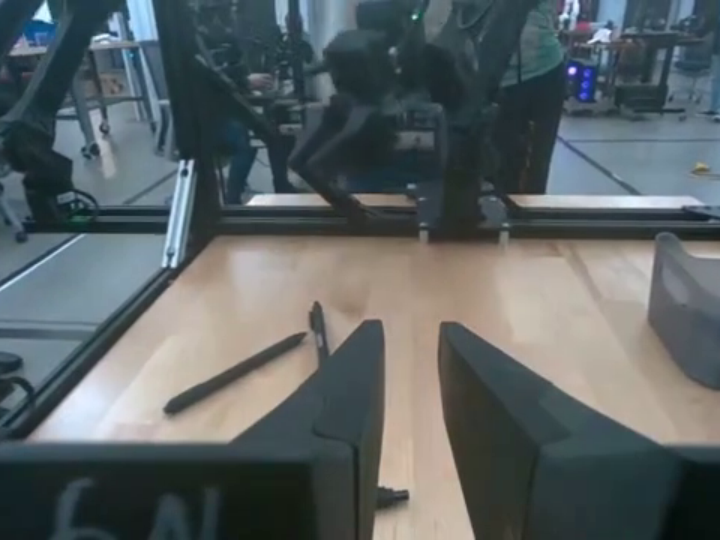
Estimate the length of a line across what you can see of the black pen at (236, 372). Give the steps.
Real span: about 13.8 cm
Opposite edges: (164, 411), (305, 335)
Span in the image = sqrt((305 - 164)^2 + (411 - 335)^2) = 160 px
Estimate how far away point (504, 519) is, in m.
0.073
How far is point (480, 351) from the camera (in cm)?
8.8
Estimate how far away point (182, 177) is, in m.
0.658
